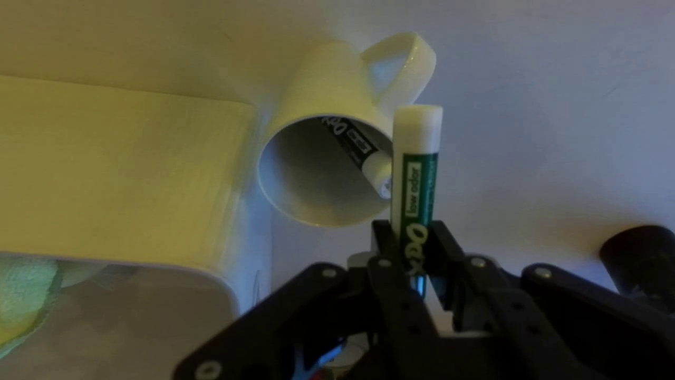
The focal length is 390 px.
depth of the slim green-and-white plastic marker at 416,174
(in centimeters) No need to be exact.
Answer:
15
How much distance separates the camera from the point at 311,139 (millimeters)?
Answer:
277
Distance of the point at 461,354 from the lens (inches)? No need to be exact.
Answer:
3
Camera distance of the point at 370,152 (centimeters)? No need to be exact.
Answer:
21
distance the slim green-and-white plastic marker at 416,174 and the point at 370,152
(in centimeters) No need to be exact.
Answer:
6
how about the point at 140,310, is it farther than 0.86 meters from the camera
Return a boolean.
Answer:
false
